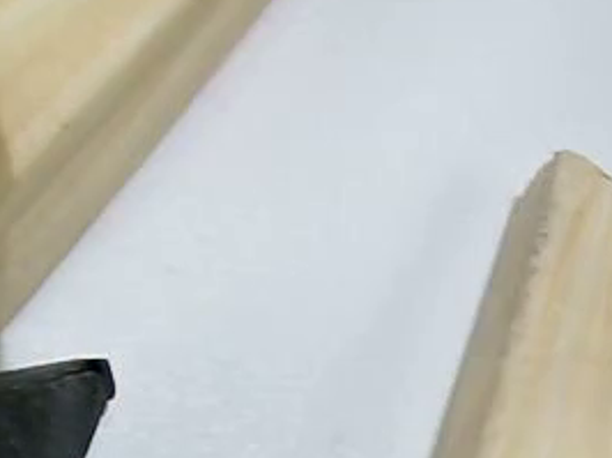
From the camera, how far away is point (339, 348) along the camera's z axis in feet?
0.401

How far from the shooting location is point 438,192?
0.502 ft

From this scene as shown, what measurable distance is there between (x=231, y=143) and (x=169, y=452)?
0.061 metres

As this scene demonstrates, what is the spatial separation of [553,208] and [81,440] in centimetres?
8.9

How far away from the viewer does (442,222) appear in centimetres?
14.9

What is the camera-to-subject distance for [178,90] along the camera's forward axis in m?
0.136

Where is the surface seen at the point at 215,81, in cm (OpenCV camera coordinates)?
(-1.7, -2.8, 14.9)

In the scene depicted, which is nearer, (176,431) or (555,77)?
(176,431)

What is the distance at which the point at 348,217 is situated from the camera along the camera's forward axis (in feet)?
0.462

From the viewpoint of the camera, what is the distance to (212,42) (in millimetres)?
144

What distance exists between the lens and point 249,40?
0.519 ft

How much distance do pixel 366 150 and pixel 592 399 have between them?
7.2 cm

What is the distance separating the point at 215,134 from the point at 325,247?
2.9cm

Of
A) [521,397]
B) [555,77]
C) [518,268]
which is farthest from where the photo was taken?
[555,77]

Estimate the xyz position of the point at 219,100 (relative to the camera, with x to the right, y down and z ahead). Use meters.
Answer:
(-0.016, -0.024, 0.147)

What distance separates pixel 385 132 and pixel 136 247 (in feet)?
0.204

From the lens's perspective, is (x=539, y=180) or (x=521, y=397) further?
(x=539, y=180)

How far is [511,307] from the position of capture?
11.8 cm

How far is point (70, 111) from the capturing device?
103mm

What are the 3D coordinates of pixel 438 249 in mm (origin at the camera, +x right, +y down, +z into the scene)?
(27, 4, 143)

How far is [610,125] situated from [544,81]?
0.077ft

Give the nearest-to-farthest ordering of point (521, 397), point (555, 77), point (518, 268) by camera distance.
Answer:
point (521, 397), point (518, 268), point (555, 77)

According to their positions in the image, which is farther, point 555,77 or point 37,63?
point 555,77
